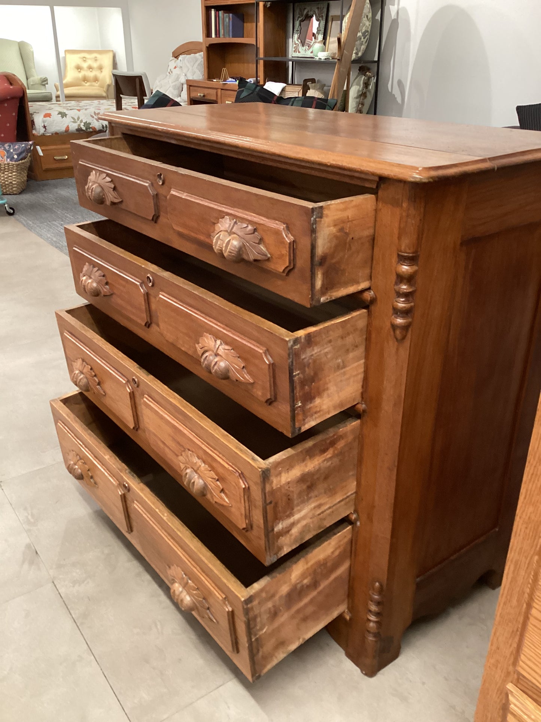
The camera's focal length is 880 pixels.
Q1. The open drawer at (236,214) — depth? Roughly is fine.
A1. roughly 7 ft

